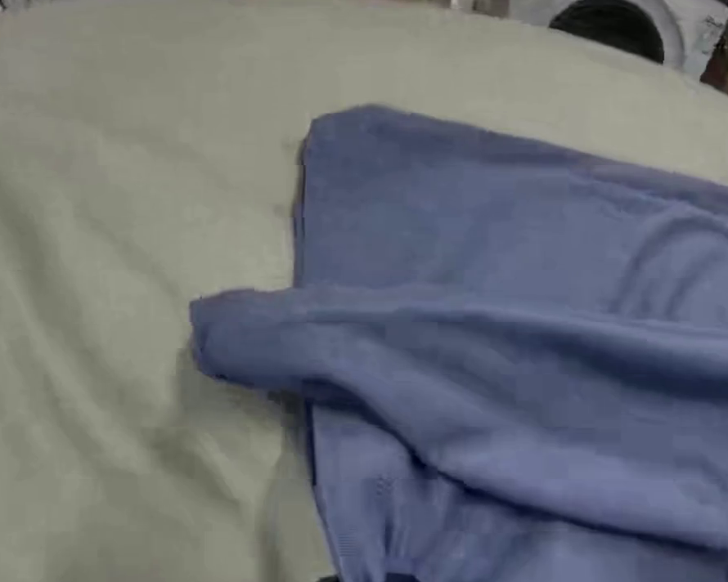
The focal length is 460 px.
Q: What depth would a depth sensor at the camera report for the surface at <73, 445>? Use inches. No need to be exact. Digits only.
A: 5
Q: What depth would a depth sensor at the camera report for the surface at <206, 361>? Use inches. No need to be exact. Digits only.
A: 6
Q: What depth would a depth sensor at the camera report for the surface at <246, 487>? Use inches. No need to be exact. Digits only.
A: 5
Q: What depth would a depth sensor at the camera report for the surface at <705, 411>? Use inches. No need to be exact. Digits only.
A: 6
Q: What depth would a depth sensor at the camera report for the surface at <101, 194>? Use inches. No need to be exact. Digits only.
A: 9
Q: What depth would a depth sensor at the camera report for the surface at <570, 241>? Use inches. No need to be exact. Digits only.
A: 9
Q: Distance between the surface at <705, 411> and the surface at <206, 361> please
Use inches. No need to be exact. Digits only.
A: 8
Q: Depth of the surface at <486, 149> from the viewer? Use inches. No need to be exact. Digits only.
A: 11
